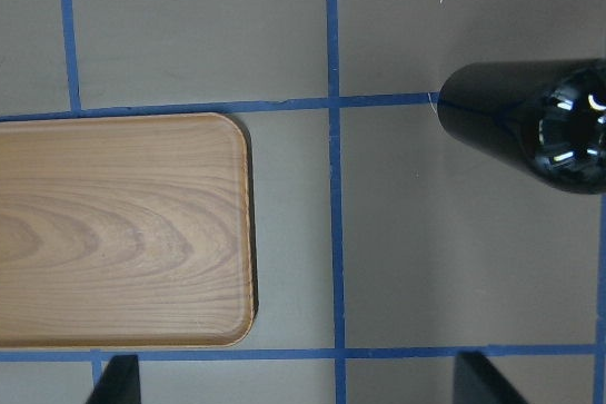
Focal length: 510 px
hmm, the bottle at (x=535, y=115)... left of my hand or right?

Right for the bottle at (x=535, y=115).

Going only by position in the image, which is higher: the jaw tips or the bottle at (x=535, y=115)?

In the image, the bottle at (x=535, y=115) appears higher than the jaw tips.

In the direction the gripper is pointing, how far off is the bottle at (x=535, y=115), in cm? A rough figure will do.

Roughly 13 cm ahead of the tips.

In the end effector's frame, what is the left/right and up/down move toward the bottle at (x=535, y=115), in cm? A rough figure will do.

It's 14 cm right and 8 cm up in the gripper's frame.

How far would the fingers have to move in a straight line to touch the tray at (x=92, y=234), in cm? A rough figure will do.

My estimate: 38 cm.

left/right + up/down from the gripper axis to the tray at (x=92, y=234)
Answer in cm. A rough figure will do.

To line the gripper up with the tray at (x=92, y=234) in its own frame, it should move 17 cm left and 3 cm down.

